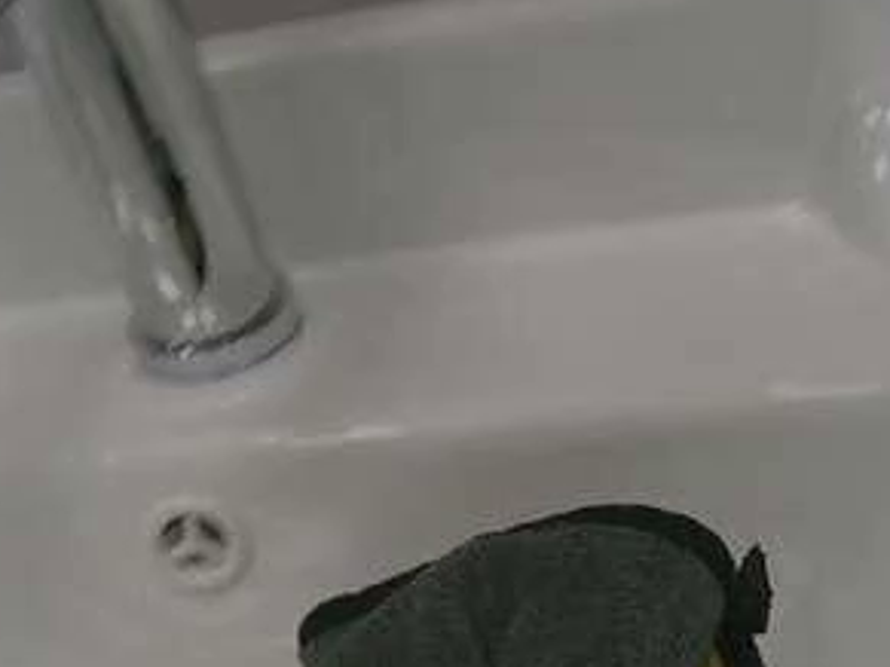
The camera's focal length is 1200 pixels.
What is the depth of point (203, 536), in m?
0.328
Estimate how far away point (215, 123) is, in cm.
32.2
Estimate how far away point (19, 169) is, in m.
0.382
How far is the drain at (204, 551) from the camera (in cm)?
33.3
